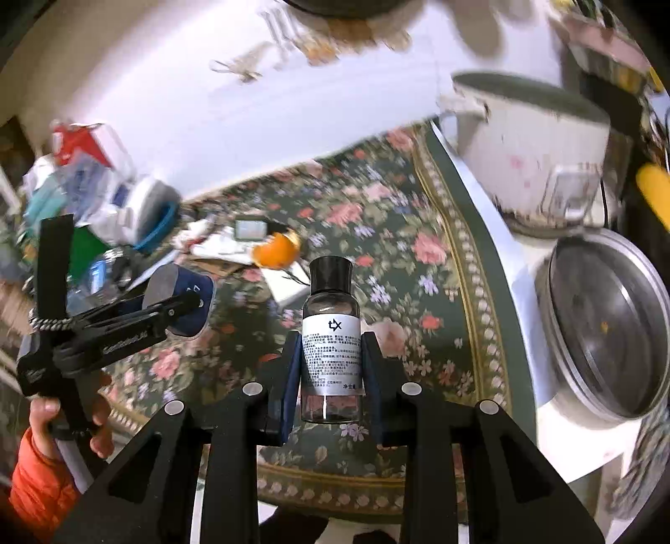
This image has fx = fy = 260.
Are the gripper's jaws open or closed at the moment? The jaws are partly open, with a small bottle between them.
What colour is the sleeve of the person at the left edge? Bright orange-red
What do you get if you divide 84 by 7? 84 divided by 7 is 12.
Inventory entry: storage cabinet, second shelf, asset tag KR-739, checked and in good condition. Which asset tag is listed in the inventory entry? The asset tag listed is KR-739.
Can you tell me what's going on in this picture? A black gripper is around a small dark-capped bottle above a table with a dark green floral cloth, with cookware on the right, assorted clutter on the left and a person's hand holding a black handle.
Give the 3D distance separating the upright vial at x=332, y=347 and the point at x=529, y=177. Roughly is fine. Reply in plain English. That's roughly 314 millimeters.
